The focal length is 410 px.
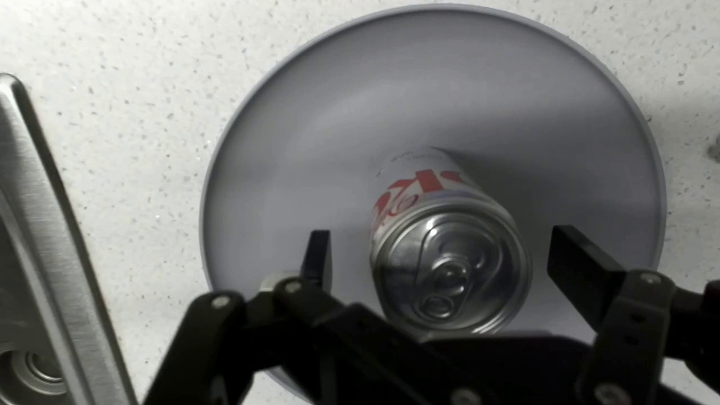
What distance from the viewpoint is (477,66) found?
21.5 cm

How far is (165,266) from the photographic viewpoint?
263 mm

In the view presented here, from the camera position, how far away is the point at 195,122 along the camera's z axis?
0.765ft

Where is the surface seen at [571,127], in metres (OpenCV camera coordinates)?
(0.113, -0.038, 0.224)

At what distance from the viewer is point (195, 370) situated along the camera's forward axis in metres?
0.082

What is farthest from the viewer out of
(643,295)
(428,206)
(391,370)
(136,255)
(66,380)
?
(66,380)

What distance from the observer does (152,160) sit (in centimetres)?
24.1

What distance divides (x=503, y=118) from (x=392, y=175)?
0.078 m

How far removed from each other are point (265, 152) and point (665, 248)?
0.250m

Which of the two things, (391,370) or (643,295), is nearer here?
(391,370)

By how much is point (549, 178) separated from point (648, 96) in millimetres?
67

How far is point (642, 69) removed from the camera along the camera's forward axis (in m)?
0.221

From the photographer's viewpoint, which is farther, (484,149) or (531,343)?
(484,149)

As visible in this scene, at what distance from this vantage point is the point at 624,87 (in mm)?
207

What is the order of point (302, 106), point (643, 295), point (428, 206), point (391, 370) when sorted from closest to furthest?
point (391, 370)
point (643, 295)
point (428, 206)
point (302, 106)

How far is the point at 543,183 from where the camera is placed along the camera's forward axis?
0.238 meters

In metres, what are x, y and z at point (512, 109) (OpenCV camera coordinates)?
(0.081, -0.048, 0.223)

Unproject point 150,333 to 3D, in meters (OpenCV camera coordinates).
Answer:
(-0.145, 0.092, 0.279)

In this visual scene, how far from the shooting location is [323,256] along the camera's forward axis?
0.137 metres

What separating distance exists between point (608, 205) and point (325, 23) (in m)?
0.190

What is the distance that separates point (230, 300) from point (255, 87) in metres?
0.132

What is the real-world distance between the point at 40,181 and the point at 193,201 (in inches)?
3.53
